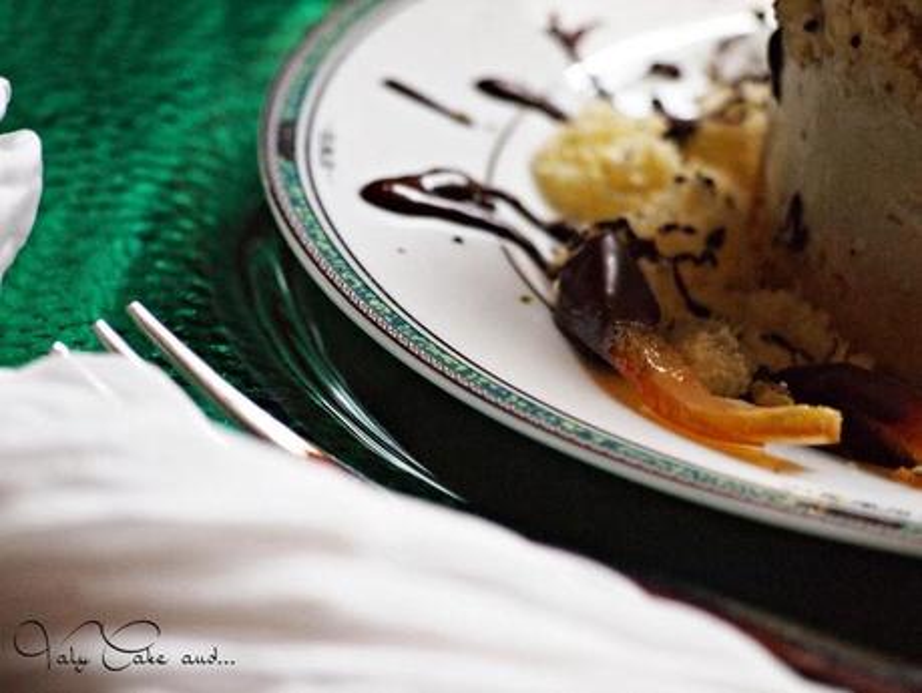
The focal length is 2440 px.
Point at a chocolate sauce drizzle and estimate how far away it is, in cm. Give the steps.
Position in the image: (465, 207)
Endpoints: (368, 183), (577, 240)
Apparent span = √((577 − 368)² + (240 − 183)²) = 217 px
True span ≈ 5.8 cm
Depth = focal length × true span / apparent span = 2440 × 5.8 / 217 = 65.2 cm
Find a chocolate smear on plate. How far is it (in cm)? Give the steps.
Position in the image: (521, 97)
Endpoints: (479, 81), (567, 115)
Apparent span = √((567 − 479)² + (115 − 81)²) = 94 px
True span ≈ 2.8 cm
Depth = focal length × true span / apparent span = 2440 × 2.8 / 94 = 72.7 cm
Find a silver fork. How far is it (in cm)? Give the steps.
Position in the image: (209, 384)
Endpoints: (97, 320), (340, 465)
Apparent span = √((340 − 97)² + (465 − 320)²) = 283 px
True span ≈ 6.1 cm
Depth = focal length × true span / apparent span = 2440 × 6.1 / 283 = 52.6 cm
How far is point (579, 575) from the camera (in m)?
0.450
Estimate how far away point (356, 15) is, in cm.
71.2
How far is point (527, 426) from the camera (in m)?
0.541
